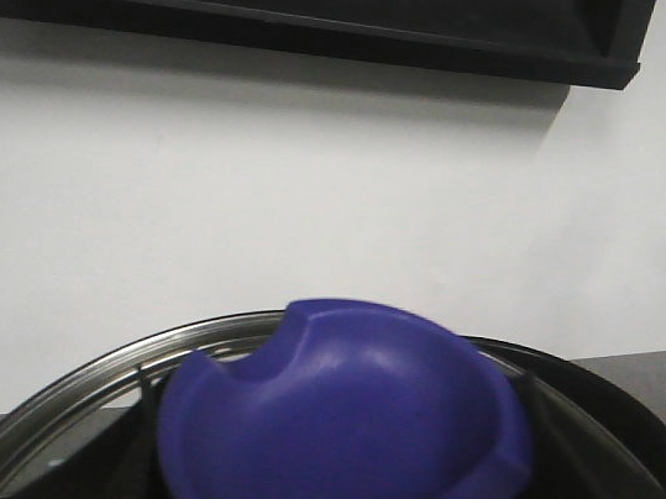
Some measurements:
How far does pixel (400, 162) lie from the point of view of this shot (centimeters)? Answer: 53.7
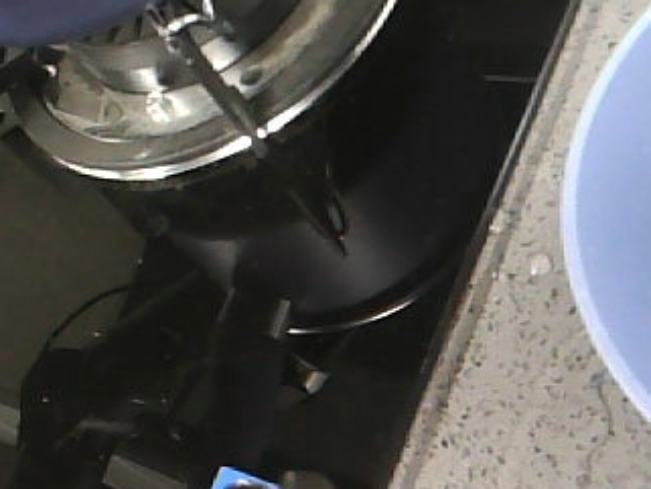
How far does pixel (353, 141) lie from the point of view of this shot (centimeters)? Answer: 32.9
